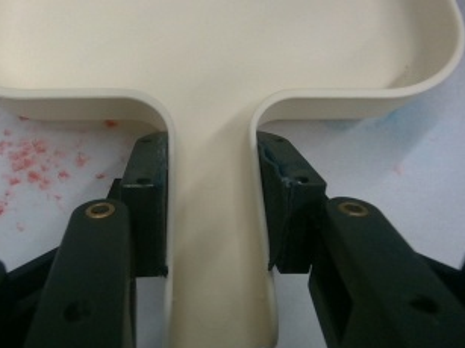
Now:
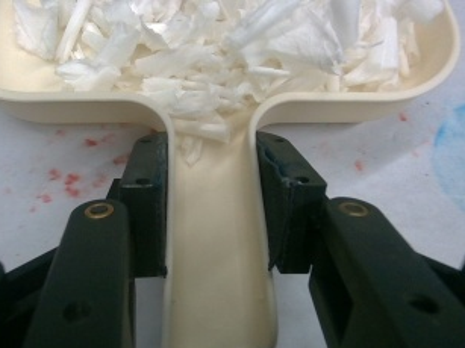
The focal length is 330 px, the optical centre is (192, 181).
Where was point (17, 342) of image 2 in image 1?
on the gripper
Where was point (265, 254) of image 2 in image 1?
on the gripper
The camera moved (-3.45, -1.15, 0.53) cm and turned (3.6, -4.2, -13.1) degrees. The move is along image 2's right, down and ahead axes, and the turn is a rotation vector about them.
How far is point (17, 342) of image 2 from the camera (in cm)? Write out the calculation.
Same point in image 1: it moves with the camera, so can't triangulate
Depth by eye: about 5.8 cm
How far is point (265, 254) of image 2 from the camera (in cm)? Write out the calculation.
Same point in image 1: it moves with the camera, so can't triangulate
Depth by eye: about 9.5 cm
